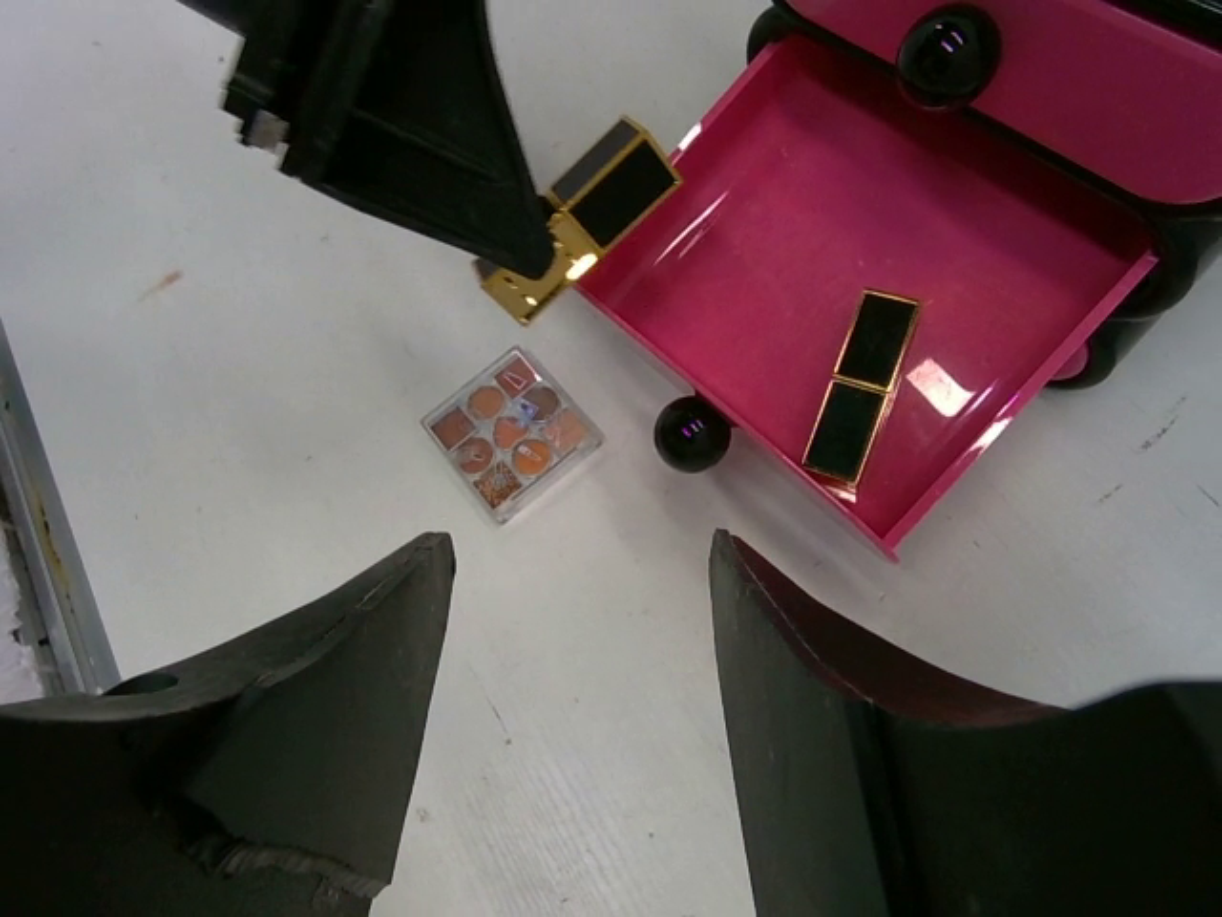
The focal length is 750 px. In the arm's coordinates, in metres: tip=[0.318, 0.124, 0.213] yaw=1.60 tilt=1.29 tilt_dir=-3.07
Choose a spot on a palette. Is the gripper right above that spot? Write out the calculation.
Palette: pixel (510, 430)
Where the gripper would land: (662, 682)
Offset right in the image ≈ -0.074 m
Offset up in the image ≈ 0.124 m
Image right, in the arm's axes = (cos(yaw), sin(yaw)) = (cos(1.60), sin(1.60)) = (-0.029, 1.000)
Image up, in the arm's axes = (-sin(yaw), cos(yaw)) = (-1.000, -0.029)
Move = offset right * image right + offset up * image up = -0.074 * (-0.029, 1.000) + 0.124 * (-1.000, -0.029) = (-0.122, -0.078) m
Goal = tip + move = (0.318, 0.124) + (-0.122, -0.078) = (0.196, 0.046) m
Length of the move = sqrt((-0.122)^2 + (-0.078)^2) = 0.145 m
Lined up (within 0.02 m)? 0.145 >= 0.02, so no
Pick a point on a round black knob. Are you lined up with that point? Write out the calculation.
Round black knob: pixel (690, 430)
Where the gripper would land: (662, 682)
Offset right in the image ≈ 0.019 m
Offset up in the image ≈ 0.085 m
Image right, in the arm's axes = (cos(yaw), sin(yaw)) = (cos(1.60), sin(1.60)) = (-0.029, 1.000)
Image up, in the arm's axes = (-sin(yaw), cos(yaw)) = (-1.000, -0.029)
Move = offset right * image right + offset up * image up = 0.019 * (-0.029, 1.000) + 0.085 * (-1.000, -0.029) = (-0.086, 0.017) m
Goal = tip + move = (0.318, 0.124) + (-0.086, 0.017) = (0.232, 0.141) m
Length of the move = sqrt((-0.086)^2 + 0.017^2) = 0.088 m
Lined up (within 0.02 m)? 0.088 >= 0.02, so no
